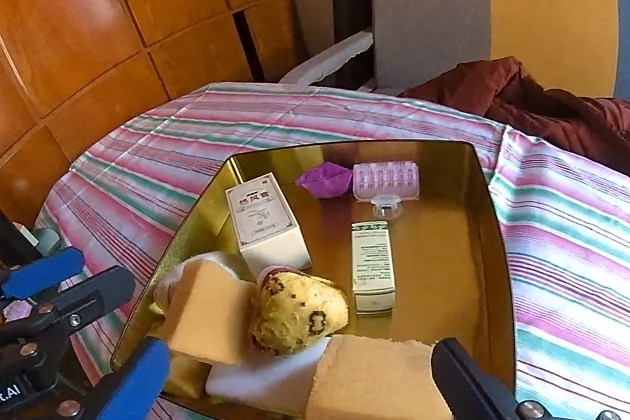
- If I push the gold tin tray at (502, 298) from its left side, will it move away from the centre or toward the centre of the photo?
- away from the centre
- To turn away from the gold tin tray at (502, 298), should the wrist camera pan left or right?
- left
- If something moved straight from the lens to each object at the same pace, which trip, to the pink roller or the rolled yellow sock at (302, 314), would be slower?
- the pink roller
